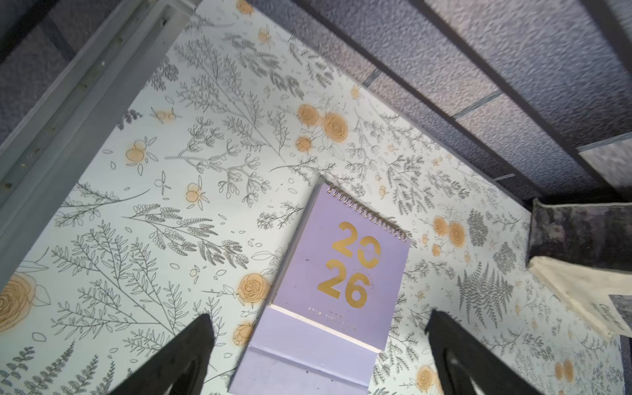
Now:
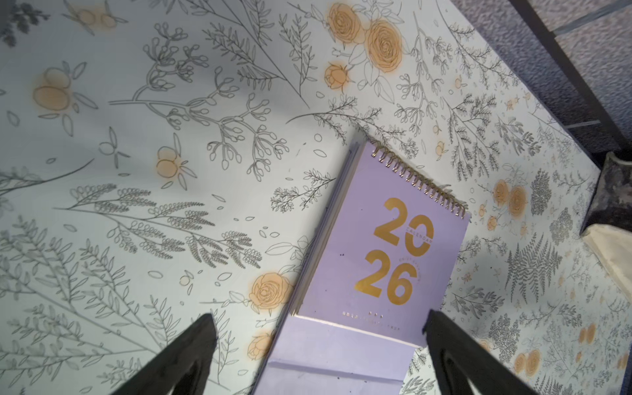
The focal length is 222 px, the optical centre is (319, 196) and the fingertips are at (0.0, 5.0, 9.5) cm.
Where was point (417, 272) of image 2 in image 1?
[370, 282]
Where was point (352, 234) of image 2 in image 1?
[314, 245]
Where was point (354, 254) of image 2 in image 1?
[316, 260]
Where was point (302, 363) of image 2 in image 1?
[276, 352]
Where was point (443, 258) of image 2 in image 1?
[391, 271]
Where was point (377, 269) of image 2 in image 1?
[336, 275]
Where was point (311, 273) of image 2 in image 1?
[283, 273]
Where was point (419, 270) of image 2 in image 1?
[371, 279]
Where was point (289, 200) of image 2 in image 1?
[270, 221]
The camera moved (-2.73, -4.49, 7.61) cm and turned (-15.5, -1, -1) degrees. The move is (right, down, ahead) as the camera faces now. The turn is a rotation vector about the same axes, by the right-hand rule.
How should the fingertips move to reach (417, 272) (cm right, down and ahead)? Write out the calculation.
Same point in image 1: (370, 282)
Lens distortion: small
With the camera's turn undone = (370, 282) rotated by (15.5, 1, 1) degrees = (370, 219)
Disparity in y = 219 - 272 = -53 px
Pixels from centre = 219 - 196 = 23 px
Depth = (focal length · move down - pixels from centre · move ahead) / disparity = (222 · (-4.49) - 23 · 7.61) / (-53) = (-996.78 - 175.03) / (-53) = -1171.81 / (-53) = 22.1 cm
Right of the camera ≈ 9.8 cm
Down from the camera ≈ 7.2 cm
From the fingertips = (right, down, depth) - fingertips = (9.8, 7.2, 22.1) - (0.0, 5.0, 9.5) = (9.8, 2.2, 12.6) cm
Would the fingertips close on that exact spot? no
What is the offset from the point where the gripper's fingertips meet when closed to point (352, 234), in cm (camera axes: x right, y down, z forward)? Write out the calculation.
Same point in image 1: (314, 245)
Lens distortion: small
With the camera's turn undone = (314, 245) rotated by (15.5, 1, 1) degrees = (318, 184)
Disparity in y = 184 - 234 = -50 px
Pixels from centre = 184 - 196 = -12 px
Depth = (focal length · move down - pixels from centre · move ahead) / disparity = (222 · (-4.49) - (-12) · 7.61) / (-50) = (-996.78 - (-91.32)) / (-50) = -905.46 / (-50) = 18.1 cm
Right of the camera ≈ 2.7 cm
Down from the camera ≈ 2.9 cm
From the fingertips = (right, down, depth) - fingertips = (2.7, 2.9, 18.1) - (0.0, 5.0, 9.5) = (2.7, -2.1, 8.6) cm
Would the fingertips close on that exact spot? no
